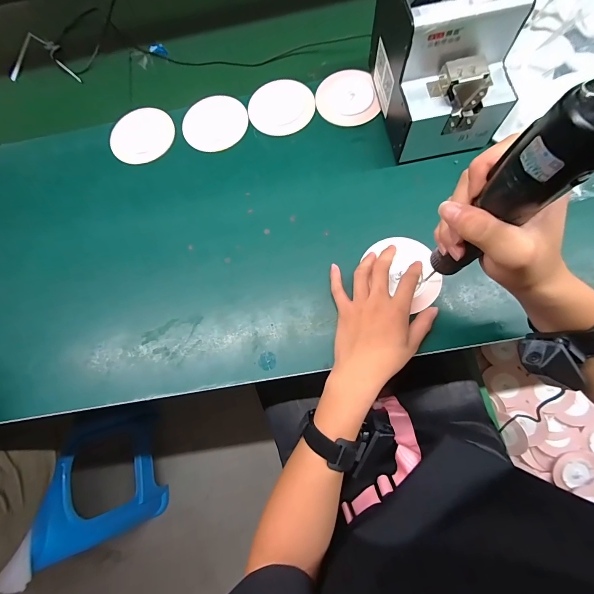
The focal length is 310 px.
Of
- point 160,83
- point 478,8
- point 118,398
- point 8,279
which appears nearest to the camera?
point 478,8

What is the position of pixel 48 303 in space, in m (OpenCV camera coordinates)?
(-0.346, 0.008, 0.436)

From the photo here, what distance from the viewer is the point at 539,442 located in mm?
727

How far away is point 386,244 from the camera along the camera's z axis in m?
0.409

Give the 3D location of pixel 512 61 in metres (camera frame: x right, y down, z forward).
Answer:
(0.318, -0.348, 0.463)

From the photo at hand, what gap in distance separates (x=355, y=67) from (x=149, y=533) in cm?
148.0

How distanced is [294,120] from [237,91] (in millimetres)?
124

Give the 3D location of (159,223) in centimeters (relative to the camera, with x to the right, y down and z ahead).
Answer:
(-19.8, -10.6, 45.1)

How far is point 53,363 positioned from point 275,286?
0.311 meters

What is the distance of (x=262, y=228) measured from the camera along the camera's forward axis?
43.7cm

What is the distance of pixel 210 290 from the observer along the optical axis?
422 mm

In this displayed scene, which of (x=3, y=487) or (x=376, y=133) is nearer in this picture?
(x=376, y=133)

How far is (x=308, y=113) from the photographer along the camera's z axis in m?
0.477

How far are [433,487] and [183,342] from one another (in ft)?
1.151

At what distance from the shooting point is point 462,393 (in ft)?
1.789

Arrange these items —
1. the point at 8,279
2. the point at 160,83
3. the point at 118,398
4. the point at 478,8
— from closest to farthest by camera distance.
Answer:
the point at 478,8 < the point at 118,398 < the point at 8,279 < the point at 160,83

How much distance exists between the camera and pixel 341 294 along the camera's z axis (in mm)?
382

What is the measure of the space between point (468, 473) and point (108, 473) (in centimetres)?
114.9

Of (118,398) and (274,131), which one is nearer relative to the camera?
(118,398)

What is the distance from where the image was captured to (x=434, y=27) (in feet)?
1.065

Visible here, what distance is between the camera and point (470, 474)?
0.366 m

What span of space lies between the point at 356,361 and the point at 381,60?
1.310 feet

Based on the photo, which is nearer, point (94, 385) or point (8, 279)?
point (94, 385)
